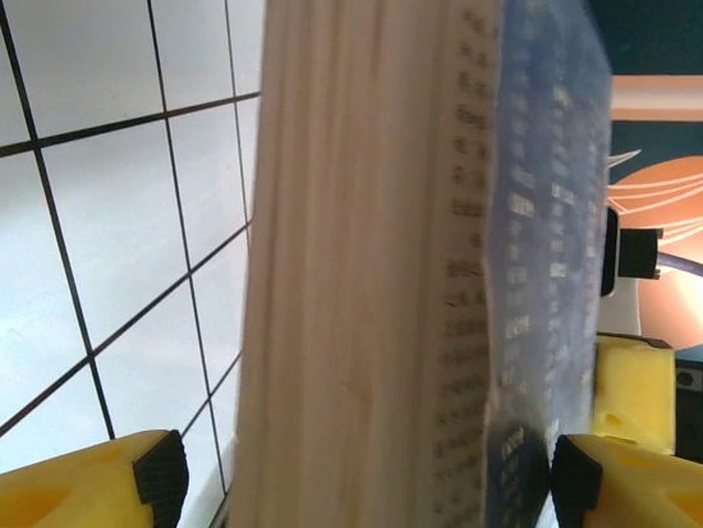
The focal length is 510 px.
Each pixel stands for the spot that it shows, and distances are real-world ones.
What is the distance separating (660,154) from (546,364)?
0.514m

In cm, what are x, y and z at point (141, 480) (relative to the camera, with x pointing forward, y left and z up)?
(7.7, 3.2, -3.3)

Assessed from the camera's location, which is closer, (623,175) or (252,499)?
(252,499)

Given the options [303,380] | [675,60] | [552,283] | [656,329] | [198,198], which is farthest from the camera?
[656,329]

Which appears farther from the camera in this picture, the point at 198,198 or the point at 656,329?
the point at 656,329

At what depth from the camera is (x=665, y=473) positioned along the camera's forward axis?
0.239 feet

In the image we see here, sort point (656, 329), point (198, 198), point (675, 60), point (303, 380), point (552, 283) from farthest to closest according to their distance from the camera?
point (656, 329), point (675, 60), point (198, 198), point (552, 283), point (303, 380)

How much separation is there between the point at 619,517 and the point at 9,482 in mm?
87

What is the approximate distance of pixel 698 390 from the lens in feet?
0.670

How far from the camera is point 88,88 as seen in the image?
0.758 feet

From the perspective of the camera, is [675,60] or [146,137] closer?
[146,137]

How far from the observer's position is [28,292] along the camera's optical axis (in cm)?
20.5

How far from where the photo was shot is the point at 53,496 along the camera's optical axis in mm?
70

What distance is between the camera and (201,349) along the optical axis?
0.356m

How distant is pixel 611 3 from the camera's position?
1.538 feet

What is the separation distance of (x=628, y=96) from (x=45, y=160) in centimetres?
50.7

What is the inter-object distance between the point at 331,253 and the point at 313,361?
13 mm

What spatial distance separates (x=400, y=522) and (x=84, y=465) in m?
0.048

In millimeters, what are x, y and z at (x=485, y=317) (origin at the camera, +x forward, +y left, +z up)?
(68, -18, -7)

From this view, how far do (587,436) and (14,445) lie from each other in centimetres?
21.4

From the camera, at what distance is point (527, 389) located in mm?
85

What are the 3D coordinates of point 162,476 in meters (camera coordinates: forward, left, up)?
(0.084, 0.032, -0.036)

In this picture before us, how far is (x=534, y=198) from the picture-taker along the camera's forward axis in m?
0.085
